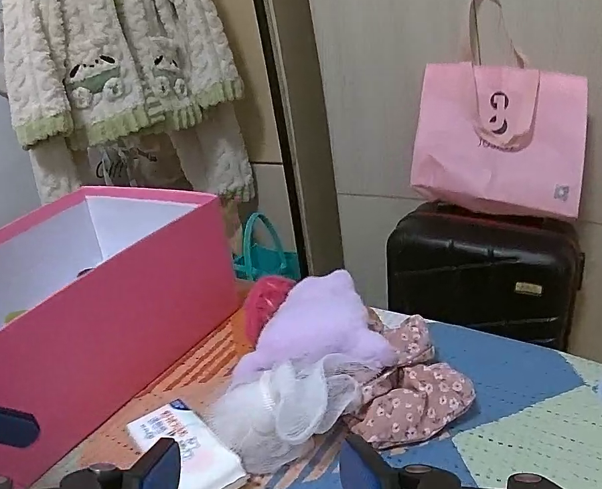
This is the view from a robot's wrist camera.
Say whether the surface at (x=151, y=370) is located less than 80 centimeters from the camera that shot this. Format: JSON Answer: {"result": true}
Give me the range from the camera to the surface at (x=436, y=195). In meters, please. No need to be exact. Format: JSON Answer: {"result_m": 0.92}
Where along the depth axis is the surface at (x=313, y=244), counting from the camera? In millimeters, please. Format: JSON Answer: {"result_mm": 1333}
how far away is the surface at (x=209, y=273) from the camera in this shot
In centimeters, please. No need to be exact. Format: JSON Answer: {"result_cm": 42}
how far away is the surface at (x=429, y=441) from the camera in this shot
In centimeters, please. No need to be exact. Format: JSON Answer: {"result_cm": 29}
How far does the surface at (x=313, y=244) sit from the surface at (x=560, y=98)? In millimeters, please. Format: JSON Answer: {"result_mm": 753}
